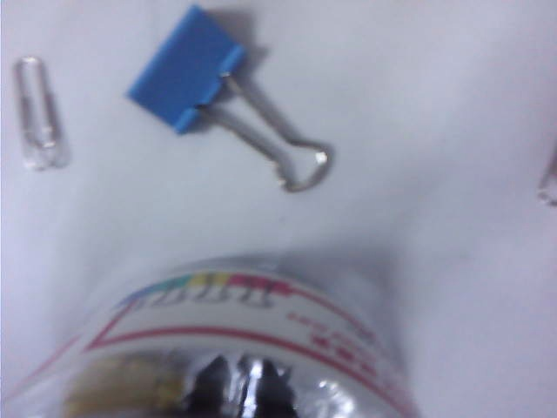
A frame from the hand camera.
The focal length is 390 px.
Determine the displacement, expressed in the gripper frame, that brings the fingertips to the paperclip located at column 41, row 135.
[A] left by 54 mm, up by 44 mm and forward by 33 mm
[B] right by 54 mm, down by 44 mm and forward by 33 mm
[C] left by 54 mm, down by 44 mm and forward by 33 mm
[D] right by 54 mm, up by 44 mm and forward by 33 mm
Answer: [A] left by 54 mm, up by 44 mm and forward by 33 mm
